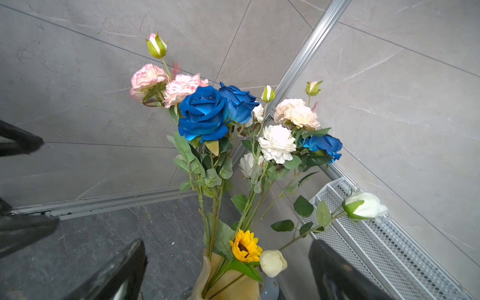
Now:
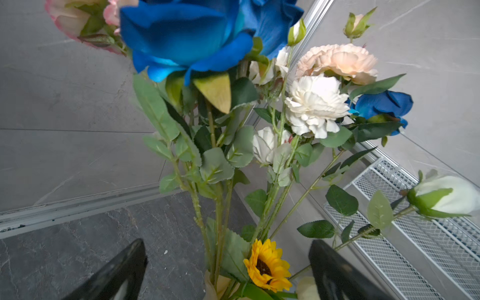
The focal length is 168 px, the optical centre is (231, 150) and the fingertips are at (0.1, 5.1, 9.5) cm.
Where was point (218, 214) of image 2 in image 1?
[214, 208]
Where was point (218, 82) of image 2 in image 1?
[214, 143]
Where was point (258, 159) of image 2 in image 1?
[243, 173]
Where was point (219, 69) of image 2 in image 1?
[214, 139]
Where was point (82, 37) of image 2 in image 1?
[144, 103]
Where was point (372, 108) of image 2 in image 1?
[316, 146]
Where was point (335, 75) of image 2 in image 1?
[292, 124]
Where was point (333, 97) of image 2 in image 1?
[283, 141]
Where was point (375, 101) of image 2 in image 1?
[319, 141]
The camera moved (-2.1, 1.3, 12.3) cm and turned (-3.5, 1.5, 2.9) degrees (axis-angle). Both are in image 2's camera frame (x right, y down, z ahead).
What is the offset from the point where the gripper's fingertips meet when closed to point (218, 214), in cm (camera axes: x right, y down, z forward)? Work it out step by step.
In image 1: (214, 208)
Lens distortion: small, but non-square pixels can throw off triangulation
Depth ≈ 20.0 cm
Right of the camera ≈ -1.5 cm
Down from the camera ≈ 7.2 cm
Offset = (right, down, depth) - fingertips = (-1.5, 7.2, 20.0) - (0.1, 5.1, 9.5) = (-1.6, 2.1, 10.5) cm
Would closing now pinch that exact spot? no
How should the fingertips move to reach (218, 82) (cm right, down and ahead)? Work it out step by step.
In image 1: (214, 143)
Lens distortion: small
Without the rotation = (214, 143) rotated by (3.5, -1.5, -2.9) degrees = (209, 134)
Parallax in y = 134 - 82 = 52 px
Pixels from centre = 134 - 150 = -16 px
Depth = (focal length * move down - pixels from centre * move ahead) / parallax = (168 * 1.3 - (-16) * 12.3) / 52 = (218.4 - (-196.8)) / 52 = 415.2 / 52 = 8.0 cm
Right of the camera ≈ -0.6 cm
Down from the camera ≈ -3.0 cm
Offset = (right, down, depth) - fingertips = (-0.6, -3.0, 8.0) - (0.1, 5.1, 9.5) = (-0.7, -8.1, -1.5) cm
Would closing now pinch that exact spot? no
